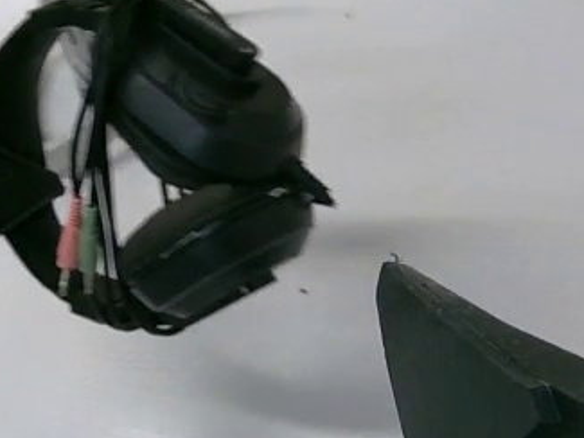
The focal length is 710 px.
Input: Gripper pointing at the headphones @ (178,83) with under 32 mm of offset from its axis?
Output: no
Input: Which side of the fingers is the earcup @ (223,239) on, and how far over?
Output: 1.4 cm to the right
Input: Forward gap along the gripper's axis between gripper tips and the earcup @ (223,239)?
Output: 7.6 cm
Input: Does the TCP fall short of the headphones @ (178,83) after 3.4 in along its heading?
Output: yes
